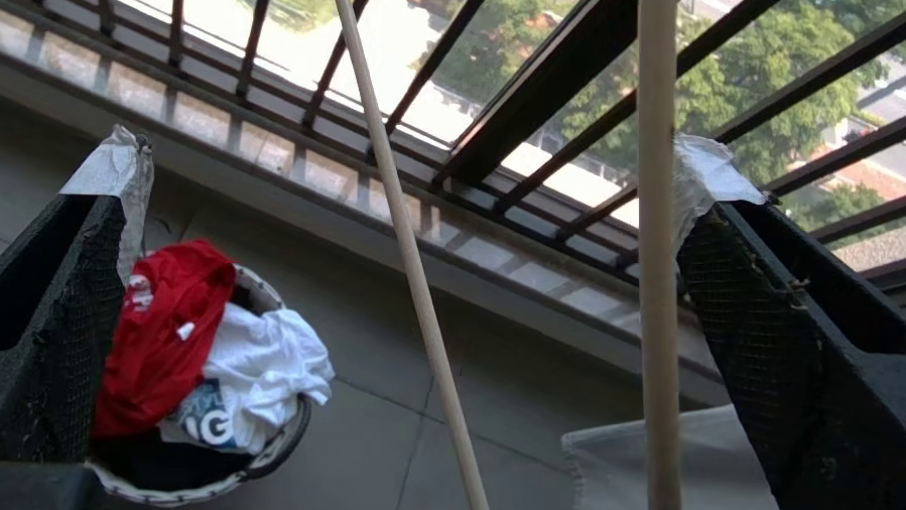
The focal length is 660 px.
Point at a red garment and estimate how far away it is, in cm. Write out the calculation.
Pixel: (184, 276)
Edges: (128, 434), (196, 241)
Size in the image = √((196 - 128)² + (434 - 241)²) = 205 px
Real size ≈ 27.3 cm
Distance from the camera = focal length × real size / size in the image = 660 × 27.3 / 205 = 87.9 cm
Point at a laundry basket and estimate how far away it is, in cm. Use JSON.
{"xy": [175, 475], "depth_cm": 88.5}
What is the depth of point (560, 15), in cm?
82.1
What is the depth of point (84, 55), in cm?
113.2
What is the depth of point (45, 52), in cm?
111.8
